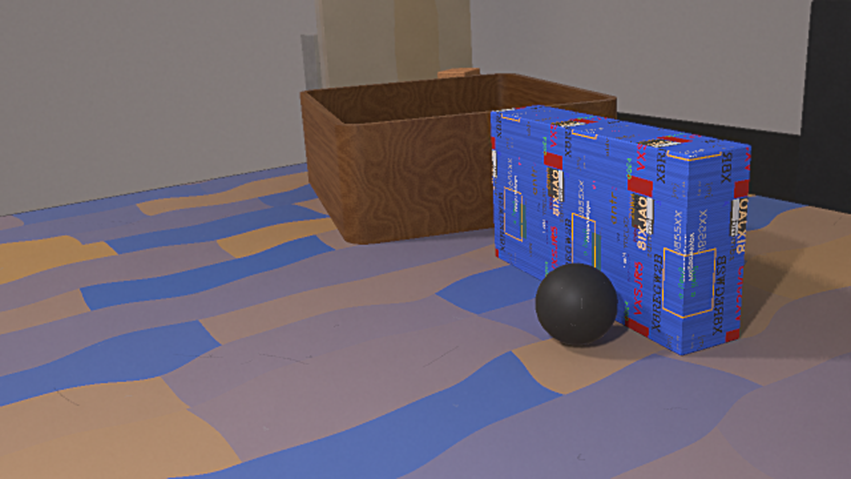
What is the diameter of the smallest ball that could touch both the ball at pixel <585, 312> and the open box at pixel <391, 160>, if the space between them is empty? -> 0.195 m
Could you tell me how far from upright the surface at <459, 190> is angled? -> 0 deg
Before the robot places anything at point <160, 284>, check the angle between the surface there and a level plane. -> 0 deg
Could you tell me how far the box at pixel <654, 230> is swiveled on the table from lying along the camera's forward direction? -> 24 deg
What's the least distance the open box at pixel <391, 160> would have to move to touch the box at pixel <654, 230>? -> 0.061 m
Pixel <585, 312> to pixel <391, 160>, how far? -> 0.243 m
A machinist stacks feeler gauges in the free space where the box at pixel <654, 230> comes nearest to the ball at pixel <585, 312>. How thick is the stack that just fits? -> 0.012 m
